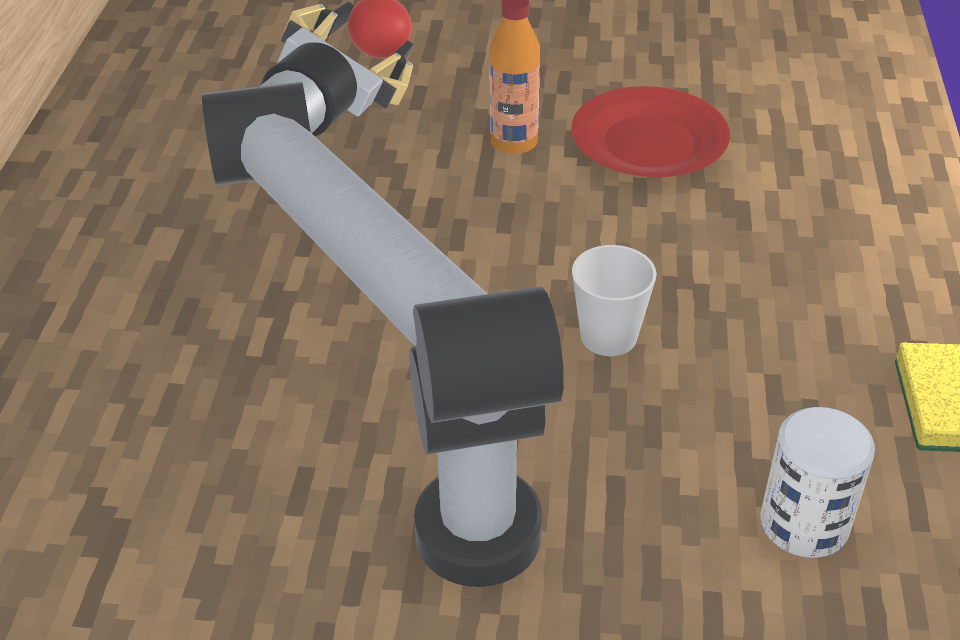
i need the depth for the cup at pixel <612, 279>
(Unit: m) Digits only.
1.22
i need the depth for the bottle at pixel <514, 81>
(Unit: m) Digits only.
1.38
i need the depth for the can at pixel <816, 481>
(Unit: m) Digits only.
0.97
i need the depth for the spot at <851, 455>
(Unit: m) Digits only.
0.97
i need the depth for the plate at pixel <650, 131>
(Unit: m) Digits only.
1.47
i need the depth for the spot at <765, 514>
(Unit: m) Digits only.
1.04
